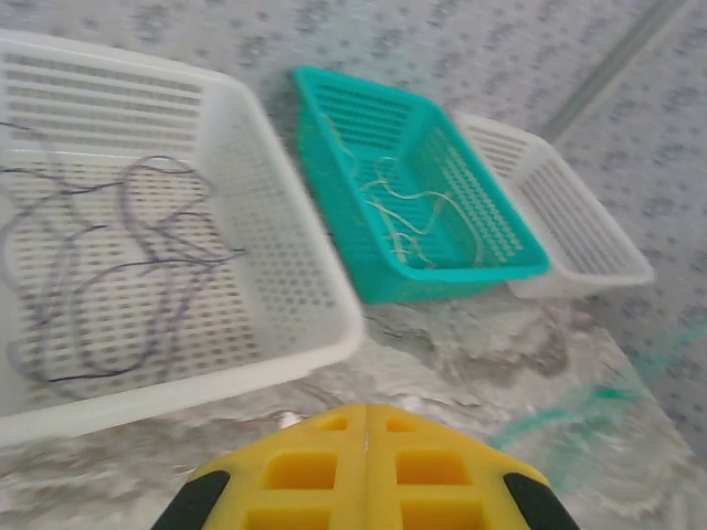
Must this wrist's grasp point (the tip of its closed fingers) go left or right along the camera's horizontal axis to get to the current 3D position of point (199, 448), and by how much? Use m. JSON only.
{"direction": "left", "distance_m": 0.123}

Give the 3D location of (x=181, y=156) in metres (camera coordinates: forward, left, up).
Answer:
(0.490, 0.201, 0.124)

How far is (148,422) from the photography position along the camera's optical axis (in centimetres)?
32.2

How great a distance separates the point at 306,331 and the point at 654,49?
0.771 m

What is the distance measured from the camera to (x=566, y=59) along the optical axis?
0.736 m

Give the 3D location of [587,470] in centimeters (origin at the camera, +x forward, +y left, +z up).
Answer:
(49.5, -26.4, -23.7)

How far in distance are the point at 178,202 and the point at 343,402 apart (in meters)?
0.267

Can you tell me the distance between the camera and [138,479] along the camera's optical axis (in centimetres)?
29.7

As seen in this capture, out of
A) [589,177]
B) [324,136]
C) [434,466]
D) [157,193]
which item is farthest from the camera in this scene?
[589,177]

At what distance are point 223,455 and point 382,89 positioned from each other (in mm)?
527

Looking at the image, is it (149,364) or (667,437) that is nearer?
(149,364)

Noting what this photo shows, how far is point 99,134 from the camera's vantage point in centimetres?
43.4

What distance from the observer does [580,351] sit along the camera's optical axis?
639 mm

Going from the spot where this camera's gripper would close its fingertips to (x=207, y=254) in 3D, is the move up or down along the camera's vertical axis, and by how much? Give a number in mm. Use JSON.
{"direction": "up", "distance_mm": 46}

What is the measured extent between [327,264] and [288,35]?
350 mm

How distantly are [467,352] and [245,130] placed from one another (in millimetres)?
360

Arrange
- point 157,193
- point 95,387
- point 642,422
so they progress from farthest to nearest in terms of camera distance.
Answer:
point 642,422, point 157,193, point 95,387

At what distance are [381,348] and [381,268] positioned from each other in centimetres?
9.3

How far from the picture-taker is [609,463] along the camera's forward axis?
0.519 m

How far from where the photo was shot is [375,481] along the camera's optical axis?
0.061 meters

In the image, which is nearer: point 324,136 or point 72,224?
point 72,224

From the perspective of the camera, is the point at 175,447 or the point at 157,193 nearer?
the point at 175,447

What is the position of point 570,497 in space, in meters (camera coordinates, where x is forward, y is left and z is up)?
(0.461, -0.228, -0.249)

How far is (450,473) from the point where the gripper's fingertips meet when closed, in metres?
0.026

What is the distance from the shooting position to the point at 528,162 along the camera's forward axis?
2.781 ft

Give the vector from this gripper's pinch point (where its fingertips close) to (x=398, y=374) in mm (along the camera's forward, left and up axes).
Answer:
(365, -40, -80)

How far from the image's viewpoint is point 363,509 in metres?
0.056
